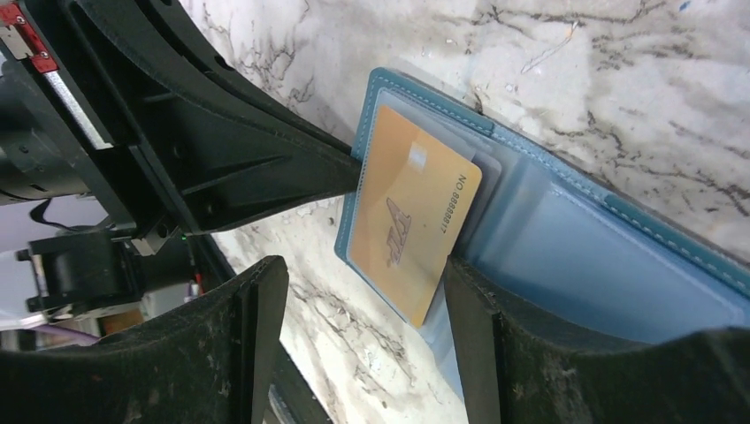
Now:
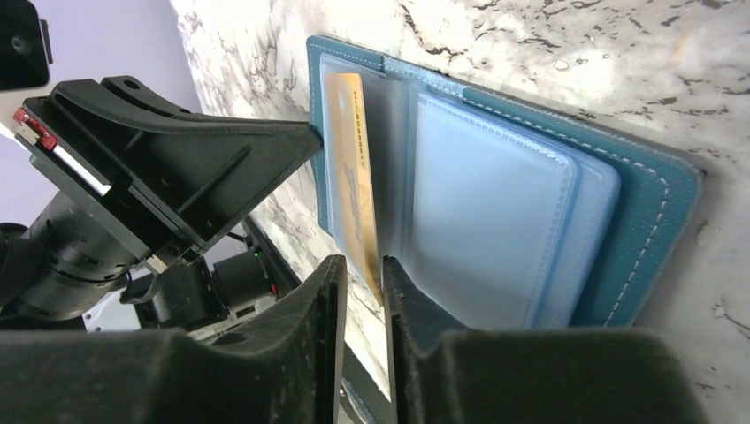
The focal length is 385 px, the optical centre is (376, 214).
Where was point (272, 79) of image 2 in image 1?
[274, 82]
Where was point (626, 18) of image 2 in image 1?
[678, 194]
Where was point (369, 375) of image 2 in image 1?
[305, 383]
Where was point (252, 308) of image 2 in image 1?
[169, 295]
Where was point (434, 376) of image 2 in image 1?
on the gripper
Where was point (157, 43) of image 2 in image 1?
out of view
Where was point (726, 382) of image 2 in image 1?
out of view
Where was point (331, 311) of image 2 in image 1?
on the gripper
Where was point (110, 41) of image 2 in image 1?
out of view
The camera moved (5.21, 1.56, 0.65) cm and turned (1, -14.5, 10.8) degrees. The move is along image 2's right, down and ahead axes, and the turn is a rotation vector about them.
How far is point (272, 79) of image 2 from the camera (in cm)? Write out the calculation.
Match in image 1: (274, 82)
Lens distortion: small
Without the rotation = (274, 82) rotated by (-1, 14.5, -10.8) degrees = (352, 106)
Parallax in x = 352 - 272 = 80 px
Pixels from centre = 352 - 376 = -24 px
Depth = (focal length * move right - pixels from centre * move ahead) / parallax = (385 * 5.21 - (-24) * 0.65) / 80 = (2005.85 - (-15.6)) / 80 = 2021.45 / 80 = 25.3 cm
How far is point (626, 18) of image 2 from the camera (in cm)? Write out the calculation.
Match in image 1: (678, 194)
Lens distortion: small
Without the rotation = (678, 194) rotated by (-1, 14.5, -10.8) degrees = (865, 113)
Parallax in x = 865 - 626 = 239 px
Pixels from centre = 865 - 376 = 489 px
Depth = (focal length * move right - pixels from centre * move ahead) / parallax = (385 * 5.21 - 489 * 0.65) / 239 = (2005.85 - 317.85) / 239 = 1688 / 239 = 7.1 cm
